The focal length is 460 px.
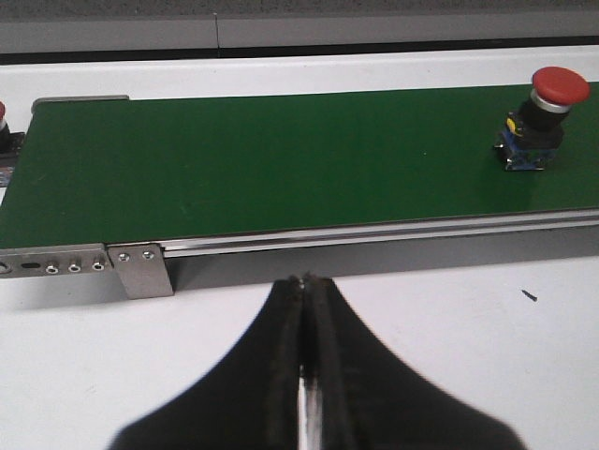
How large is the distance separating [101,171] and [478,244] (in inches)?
12.48

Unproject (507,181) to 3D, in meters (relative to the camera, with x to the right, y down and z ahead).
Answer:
(0.160, -0.018, 0.357)

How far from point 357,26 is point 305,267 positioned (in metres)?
0.33

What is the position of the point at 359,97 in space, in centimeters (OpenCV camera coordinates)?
(5.4, -9.6, 41.5)

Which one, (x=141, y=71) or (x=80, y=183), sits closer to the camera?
(x=80, y=183)

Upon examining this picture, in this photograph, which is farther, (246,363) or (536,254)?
(536,254)

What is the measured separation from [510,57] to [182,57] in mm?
416

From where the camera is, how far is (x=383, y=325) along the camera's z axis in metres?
0.35

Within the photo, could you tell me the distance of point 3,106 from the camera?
379 mm

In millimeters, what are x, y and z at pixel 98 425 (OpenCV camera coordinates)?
(-129, 141, 296)

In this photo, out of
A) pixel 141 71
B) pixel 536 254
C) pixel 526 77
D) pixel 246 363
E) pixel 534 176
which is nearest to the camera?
pixel 246 363

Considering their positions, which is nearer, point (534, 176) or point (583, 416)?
point (583, 416)

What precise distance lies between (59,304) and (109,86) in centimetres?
26.7

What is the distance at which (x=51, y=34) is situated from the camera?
1.699ft

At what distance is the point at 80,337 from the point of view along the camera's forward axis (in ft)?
1.09

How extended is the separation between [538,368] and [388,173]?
0.584 ft

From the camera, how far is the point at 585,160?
37.6 centimetres

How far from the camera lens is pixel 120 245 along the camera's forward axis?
303mm

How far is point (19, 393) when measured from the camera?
306 mm

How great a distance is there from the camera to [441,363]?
13.19 inches

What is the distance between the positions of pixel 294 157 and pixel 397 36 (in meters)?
0.31

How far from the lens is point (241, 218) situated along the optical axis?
1.056 ft

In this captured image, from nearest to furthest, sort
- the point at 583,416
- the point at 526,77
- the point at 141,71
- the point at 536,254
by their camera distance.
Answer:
1. the point at 583,416
2. the point at 536,254
3. the point at 141,71
4. the point at 526,77
